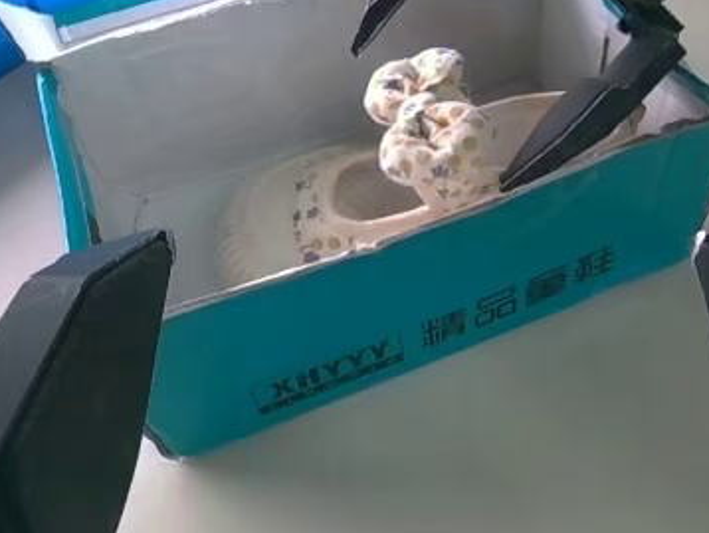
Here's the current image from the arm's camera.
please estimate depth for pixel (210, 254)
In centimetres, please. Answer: about 33.2 centimetres
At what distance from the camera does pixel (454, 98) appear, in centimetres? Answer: about 28.5 centimetres
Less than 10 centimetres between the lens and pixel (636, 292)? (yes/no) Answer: no
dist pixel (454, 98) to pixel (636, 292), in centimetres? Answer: about 10.2 centimetres
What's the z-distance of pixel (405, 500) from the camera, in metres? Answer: about 0.266 metres
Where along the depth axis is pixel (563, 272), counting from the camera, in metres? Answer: about 0.274 metres
